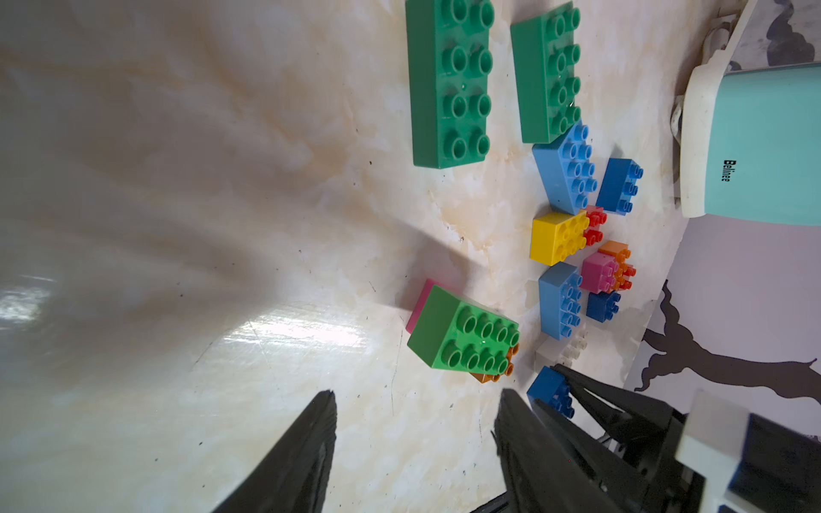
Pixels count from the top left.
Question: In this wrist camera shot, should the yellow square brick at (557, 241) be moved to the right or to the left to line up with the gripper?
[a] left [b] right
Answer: a

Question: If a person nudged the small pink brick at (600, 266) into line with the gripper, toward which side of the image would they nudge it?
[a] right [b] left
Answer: b

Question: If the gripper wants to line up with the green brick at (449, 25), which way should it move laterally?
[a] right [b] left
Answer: a

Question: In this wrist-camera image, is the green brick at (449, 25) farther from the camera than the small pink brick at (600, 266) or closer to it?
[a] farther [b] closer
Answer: b

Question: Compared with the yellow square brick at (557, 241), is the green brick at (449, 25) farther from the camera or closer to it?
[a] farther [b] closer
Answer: b

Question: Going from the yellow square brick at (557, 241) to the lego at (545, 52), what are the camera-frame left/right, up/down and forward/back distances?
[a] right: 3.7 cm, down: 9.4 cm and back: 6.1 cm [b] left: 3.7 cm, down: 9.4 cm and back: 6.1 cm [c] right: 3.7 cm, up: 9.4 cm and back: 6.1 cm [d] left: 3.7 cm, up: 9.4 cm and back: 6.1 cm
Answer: d

